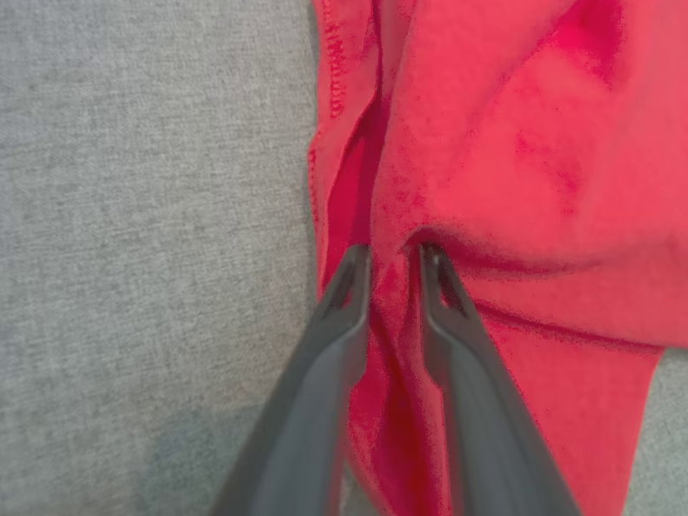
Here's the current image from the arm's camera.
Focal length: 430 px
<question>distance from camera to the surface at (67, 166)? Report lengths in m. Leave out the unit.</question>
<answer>0.120</answer>
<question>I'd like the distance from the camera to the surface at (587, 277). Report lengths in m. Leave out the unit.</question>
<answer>0.121</answer>
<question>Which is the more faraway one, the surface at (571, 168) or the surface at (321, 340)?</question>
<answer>surface at (571, 168)</answer>
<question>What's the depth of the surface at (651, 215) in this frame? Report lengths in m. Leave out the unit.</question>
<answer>0.112</answer>
